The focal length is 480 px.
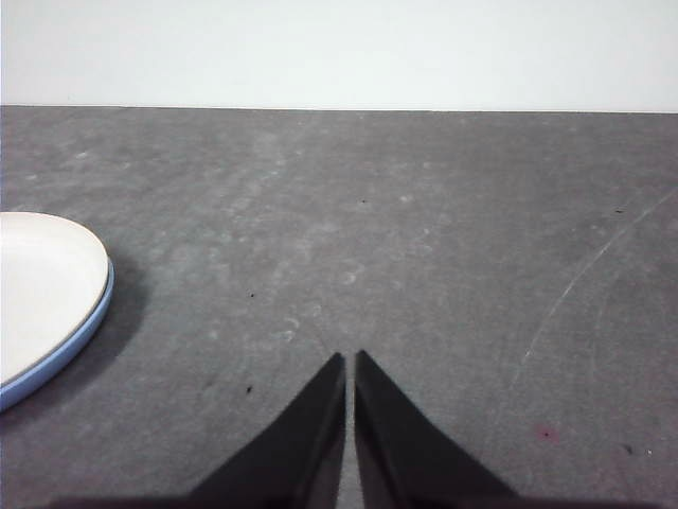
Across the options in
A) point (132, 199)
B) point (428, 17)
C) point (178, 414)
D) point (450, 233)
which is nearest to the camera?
point (178, 414)

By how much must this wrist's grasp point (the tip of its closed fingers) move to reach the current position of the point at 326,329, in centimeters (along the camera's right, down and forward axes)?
(-1.4, 2.0, 18.9)

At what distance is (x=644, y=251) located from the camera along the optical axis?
1.222ft

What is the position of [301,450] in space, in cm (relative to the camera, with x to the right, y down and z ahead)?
(-0.7, 3.2, 7.8)

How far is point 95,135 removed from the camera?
0.663m

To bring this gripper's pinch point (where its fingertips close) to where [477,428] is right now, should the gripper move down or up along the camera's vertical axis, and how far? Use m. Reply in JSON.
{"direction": "down", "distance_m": 0.060}

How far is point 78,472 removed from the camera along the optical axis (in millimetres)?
231

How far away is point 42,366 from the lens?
0.833ft

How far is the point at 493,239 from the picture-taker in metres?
0.398

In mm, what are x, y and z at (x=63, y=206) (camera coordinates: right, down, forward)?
(-285, -47, 481)

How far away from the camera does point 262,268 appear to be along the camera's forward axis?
37.4 cm

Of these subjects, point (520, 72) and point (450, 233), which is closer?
point (450, 233)

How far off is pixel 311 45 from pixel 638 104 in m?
0.454

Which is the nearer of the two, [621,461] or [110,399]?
[621,461]

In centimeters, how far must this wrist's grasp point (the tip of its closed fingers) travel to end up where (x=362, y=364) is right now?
1.1

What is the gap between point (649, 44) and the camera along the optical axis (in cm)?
60.6

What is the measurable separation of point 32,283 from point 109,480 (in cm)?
18.7

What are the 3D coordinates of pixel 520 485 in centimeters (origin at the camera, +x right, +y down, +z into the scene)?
(7.9, 10.6, 21.9)

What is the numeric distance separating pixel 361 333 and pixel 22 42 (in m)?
0.781

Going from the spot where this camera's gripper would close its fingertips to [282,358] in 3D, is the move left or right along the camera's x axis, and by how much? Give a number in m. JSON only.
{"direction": "left", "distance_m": 0.041}

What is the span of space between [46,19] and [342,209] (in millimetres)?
610

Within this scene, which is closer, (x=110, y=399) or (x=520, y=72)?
(x=110, y=399)

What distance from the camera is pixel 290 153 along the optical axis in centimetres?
58.0

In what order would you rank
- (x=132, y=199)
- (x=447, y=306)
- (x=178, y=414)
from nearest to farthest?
(x=178, y=414) → (x=447, y=306) → (x=132, y=199)

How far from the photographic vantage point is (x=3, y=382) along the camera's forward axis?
0.792 feet

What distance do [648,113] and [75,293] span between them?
28.01 inches

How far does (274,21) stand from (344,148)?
0.760 feet
